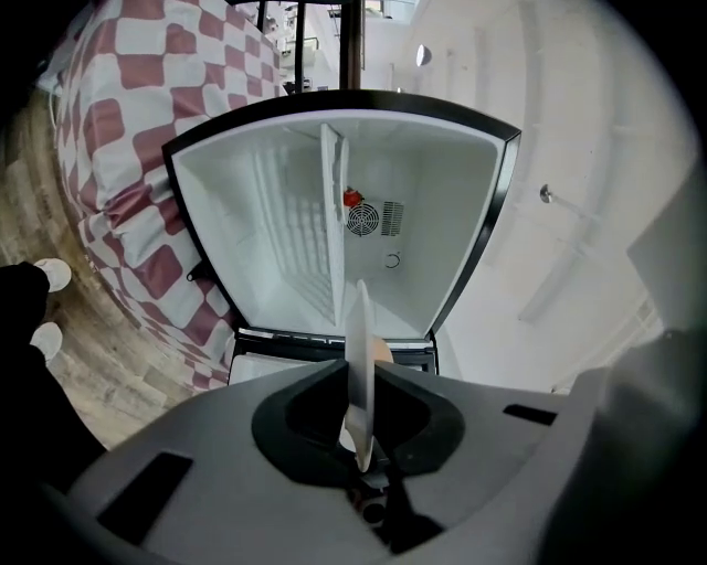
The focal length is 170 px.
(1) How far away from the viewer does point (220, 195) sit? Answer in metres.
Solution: approx. 0.22 m
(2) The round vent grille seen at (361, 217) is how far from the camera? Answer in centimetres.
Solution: approx. 37 cm
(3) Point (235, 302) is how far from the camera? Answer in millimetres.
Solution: approx. 305 mm
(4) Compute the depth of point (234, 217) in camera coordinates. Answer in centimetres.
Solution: approx. 27 cm
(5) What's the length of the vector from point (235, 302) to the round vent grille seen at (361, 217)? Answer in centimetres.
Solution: approx. 33 cm
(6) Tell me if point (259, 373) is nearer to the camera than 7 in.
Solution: no
